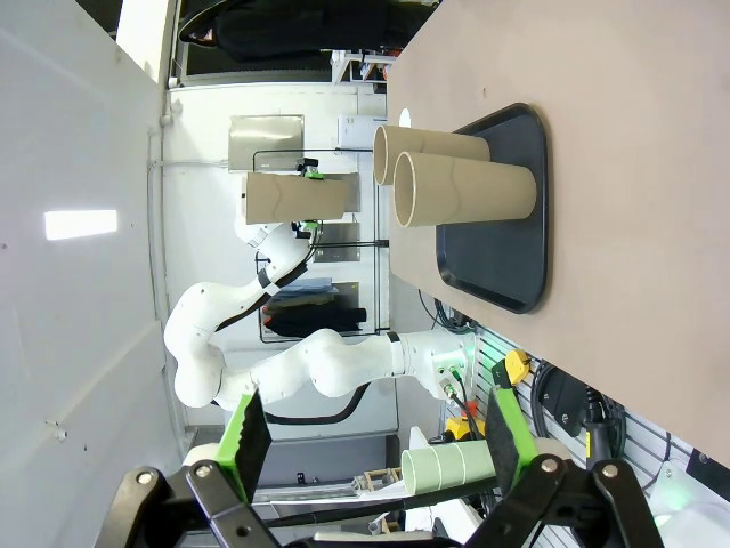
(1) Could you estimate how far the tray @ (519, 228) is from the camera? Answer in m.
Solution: 0.5 m.
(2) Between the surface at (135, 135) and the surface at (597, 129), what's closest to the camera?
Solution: The surface at (597, 129).
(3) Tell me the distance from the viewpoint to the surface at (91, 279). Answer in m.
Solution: 2.5 m.
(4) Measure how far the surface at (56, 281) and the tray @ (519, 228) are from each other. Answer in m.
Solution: 2.6 m.
